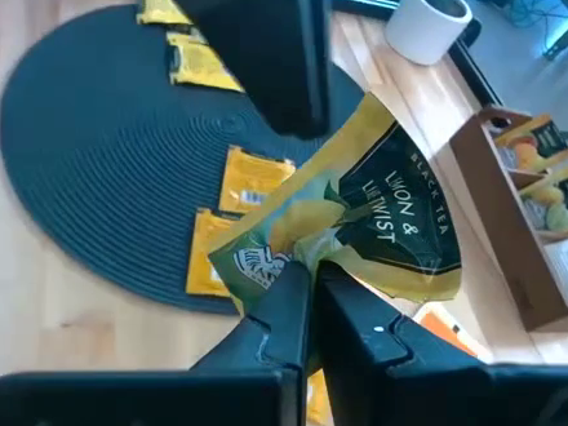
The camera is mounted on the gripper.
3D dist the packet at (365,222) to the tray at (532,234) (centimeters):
36.7
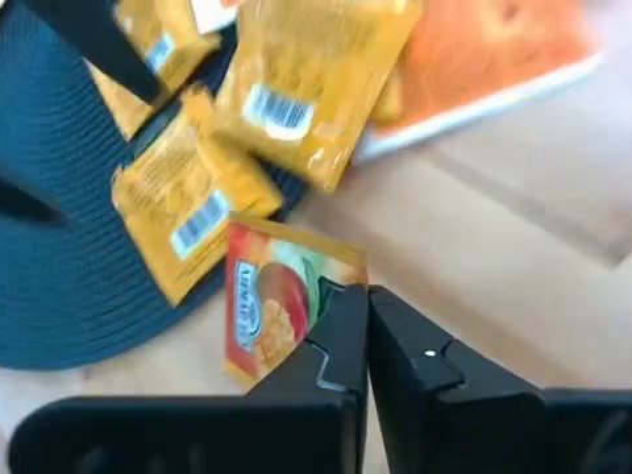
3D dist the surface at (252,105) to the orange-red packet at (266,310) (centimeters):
7.7
